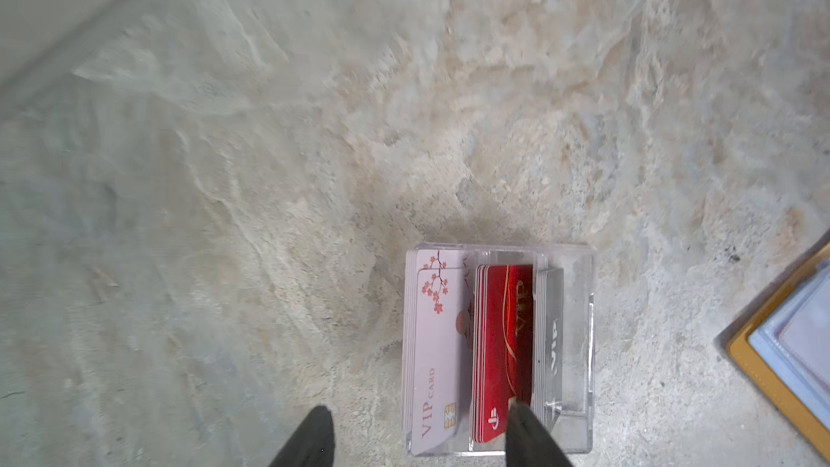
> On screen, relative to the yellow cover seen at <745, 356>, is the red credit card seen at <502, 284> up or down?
up
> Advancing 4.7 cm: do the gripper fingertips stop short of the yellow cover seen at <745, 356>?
yep
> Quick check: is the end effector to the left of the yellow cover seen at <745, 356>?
yep
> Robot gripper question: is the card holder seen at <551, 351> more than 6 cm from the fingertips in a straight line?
yep
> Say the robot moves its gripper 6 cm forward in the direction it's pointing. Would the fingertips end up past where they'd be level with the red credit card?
nope
